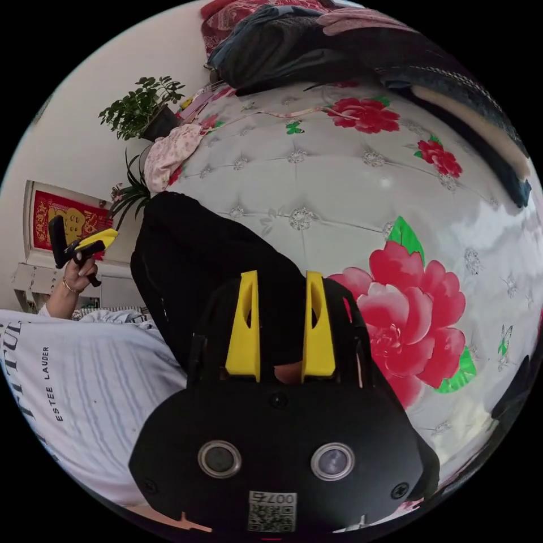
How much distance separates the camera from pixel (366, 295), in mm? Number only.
249
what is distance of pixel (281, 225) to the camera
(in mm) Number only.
335
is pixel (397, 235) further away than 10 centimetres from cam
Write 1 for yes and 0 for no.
1
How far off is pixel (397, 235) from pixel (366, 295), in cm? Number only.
12.8
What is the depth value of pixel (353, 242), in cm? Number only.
26.9
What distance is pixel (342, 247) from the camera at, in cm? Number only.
27.6
